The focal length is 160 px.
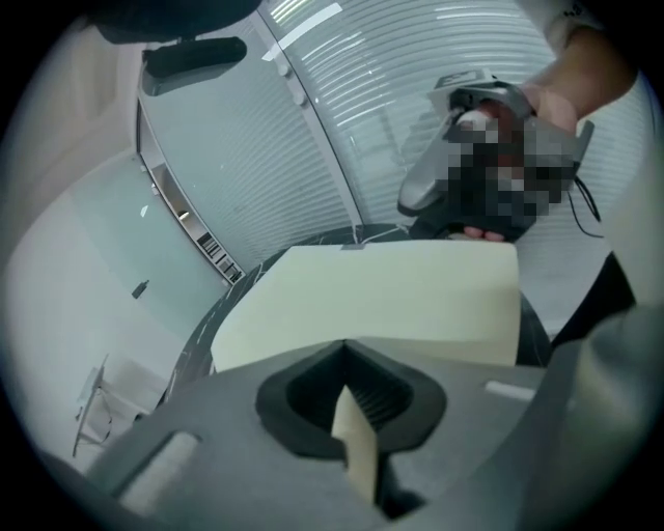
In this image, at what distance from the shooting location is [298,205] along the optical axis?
1.824ft

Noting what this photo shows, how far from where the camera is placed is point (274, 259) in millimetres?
549

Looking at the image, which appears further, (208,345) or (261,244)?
(261,244)

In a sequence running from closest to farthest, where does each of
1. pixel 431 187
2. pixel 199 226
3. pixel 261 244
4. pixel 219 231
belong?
pixel 431 187
pixel 261 244
pixel 219 231
pixel 199 226

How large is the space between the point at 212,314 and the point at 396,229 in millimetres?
628

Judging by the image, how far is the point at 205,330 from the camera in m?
0.374

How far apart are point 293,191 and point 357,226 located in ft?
0.870

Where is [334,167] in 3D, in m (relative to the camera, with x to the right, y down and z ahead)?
(-0.007, -0.262, 0.389)

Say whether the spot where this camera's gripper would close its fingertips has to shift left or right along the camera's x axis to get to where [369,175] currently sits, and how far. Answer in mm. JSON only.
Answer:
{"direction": "right", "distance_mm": 82}

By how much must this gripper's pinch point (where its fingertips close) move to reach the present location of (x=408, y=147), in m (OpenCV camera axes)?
(0.164, -0.334, 0.201)

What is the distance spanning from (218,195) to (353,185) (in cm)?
73.3

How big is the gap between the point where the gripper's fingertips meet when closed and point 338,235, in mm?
388

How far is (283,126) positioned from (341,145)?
0.193 metres

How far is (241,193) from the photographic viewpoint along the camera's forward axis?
61.2 cm

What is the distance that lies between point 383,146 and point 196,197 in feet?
3.661

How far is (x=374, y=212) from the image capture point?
0.468 metres

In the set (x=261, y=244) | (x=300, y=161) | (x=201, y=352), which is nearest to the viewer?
(x=201, y=352)

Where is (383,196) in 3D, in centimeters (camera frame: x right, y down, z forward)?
(13.3, -19.3, 42.3)

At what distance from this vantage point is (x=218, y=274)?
1.717 m

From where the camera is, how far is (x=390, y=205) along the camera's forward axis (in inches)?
17.07

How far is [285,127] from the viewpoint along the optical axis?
1.192 ft

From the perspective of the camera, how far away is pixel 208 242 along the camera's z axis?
177.3 centimetres

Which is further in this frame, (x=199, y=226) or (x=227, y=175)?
(x=199, y=226)

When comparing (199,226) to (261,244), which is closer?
(261,244)

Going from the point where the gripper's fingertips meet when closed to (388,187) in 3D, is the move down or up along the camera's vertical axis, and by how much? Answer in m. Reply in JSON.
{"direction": "up", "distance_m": 0.265}

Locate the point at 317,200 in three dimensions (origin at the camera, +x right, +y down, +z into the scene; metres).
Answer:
(-0.065, -0.213, 0.511)

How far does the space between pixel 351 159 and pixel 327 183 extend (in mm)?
107
